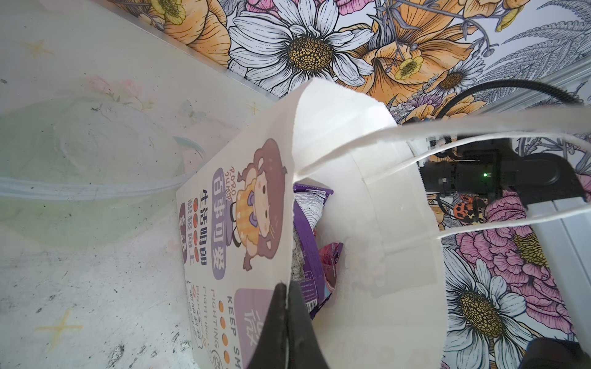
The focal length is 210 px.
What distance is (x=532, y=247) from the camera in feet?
1.746

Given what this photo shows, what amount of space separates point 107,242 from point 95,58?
0.260m

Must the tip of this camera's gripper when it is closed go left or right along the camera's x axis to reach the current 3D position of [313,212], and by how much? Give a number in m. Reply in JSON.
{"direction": "right", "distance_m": 0.031}

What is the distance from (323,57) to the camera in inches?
18.99

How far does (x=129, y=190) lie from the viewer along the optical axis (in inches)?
11.11

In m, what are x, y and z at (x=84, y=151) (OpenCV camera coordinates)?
(-0.262, -0.031, 0.266)

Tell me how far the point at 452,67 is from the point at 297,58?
15.49 inches

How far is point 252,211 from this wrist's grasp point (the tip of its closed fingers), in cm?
4.7

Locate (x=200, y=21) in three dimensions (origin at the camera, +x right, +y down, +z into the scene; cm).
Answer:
(-17.2, -28.7, 40.9)

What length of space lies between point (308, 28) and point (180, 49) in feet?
0.864

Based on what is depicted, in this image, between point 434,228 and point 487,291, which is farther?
point 487,291

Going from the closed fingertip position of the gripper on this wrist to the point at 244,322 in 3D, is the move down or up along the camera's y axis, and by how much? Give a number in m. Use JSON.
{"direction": "down", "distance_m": 0.032}

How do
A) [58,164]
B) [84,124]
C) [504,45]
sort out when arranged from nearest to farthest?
[58,164]
[84,124]
[504,45]

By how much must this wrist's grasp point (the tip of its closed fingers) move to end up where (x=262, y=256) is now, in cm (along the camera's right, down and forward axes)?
(-1.3, -1.2, 1.5)

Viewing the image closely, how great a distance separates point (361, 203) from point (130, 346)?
11.83 inches

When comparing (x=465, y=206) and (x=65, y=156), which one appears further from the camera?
(x=465, y=206)

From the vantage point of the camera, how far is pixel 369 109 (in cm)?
17.6

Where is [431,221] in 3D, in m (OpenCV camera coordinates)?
(0.136, 0.039, 0.198)

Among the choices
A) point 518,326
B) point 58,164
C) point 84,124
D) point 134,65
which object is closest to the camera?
point 58,164

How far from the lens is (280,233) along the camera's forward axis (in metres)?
0.097

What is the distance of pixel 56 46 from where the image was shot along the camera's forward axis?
0.941 feet

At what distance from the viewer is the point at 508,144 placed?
33.9 centimetres

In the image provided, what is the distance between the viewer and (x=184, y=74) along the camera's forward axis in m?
0.399

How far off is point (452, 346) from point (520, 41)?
0.768m

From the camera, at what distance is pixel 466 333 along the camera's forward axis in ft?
1.947

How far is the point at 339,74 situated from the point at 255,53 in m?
0.212

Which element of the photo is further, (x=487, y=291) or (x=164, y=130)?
(x=487, y=291)
